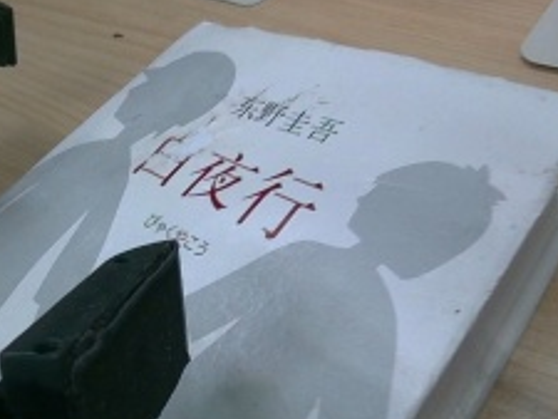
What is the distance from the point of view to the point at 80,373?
6.3 centimetres

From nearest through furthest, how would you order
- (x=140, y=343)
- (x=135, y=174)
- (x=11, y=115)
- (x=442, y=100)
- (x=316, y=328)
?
(x=140, y=343), (x=316, y=328), (x=442, y=100), (x=135, y=174), (x=11, y=115)

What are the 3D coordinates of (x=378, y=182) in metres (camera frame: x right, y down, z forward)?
(0.023, -0.006, 0.123)

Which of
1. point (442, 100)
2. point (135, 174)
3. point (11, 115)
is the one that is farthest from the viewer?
point (11, 115)

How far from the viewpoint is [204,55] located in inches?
7.33

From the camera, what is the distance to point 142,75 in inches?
7.63

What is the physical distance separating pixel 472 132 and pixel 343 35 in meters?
0.13

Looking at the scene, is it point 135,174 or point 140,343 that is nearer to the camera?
point 140,343

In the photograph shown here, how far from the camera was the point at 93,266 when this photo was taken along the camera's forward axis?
12.5 centimetres

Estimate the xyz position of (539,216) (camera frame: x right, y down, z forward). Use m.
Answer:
(0.054, 0.001, 0.106)

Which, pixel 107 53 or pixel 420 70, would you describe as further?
pixel 107 53

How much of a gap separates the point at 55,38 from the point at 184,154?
8.91 inches

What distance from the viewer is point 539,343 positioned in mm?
129

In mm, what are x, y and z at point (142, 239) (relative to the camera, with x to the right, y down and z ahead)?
(-33, 7, 138)

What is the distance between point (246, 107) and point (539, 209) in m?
0.09

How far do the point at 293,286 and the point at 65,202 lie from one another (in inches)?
3.20

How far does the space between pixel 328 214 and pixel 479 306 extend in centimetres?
4.0

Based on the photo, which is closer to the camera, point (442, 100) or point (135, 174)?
point (442, 100)

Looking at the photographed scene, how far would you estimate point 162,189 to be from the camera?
0.489 feet

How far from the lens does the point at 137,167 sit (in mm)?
160

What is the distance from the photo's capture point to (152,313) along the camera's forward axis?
80 mm

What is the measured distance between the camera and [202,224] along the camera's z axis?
0.443ft

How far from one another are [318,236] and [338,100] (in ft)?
0.15
